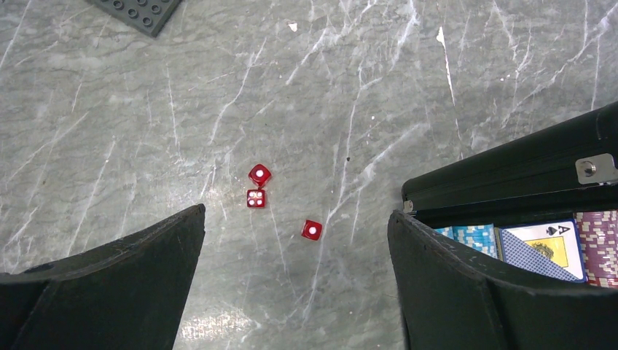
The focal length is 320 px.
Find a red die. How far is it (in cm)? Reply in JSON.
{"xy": [312, 230], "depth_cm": 31.0}
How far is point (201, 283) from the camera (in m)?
0.307
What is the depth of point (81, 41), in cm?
32.1
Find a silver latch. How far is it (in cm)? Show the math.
Location: (597, 171)
Edge pixels: (594, 156), (599, 183)
Span in the image = √((599 − 594)² + (183 − 156)²) = 27 px
True span ≈ 1.1 cm
Distance = focal length × true span / span in the image = 320 × 1.1 / 27 = 13.0 cm
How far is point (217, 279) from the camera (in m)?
0.309
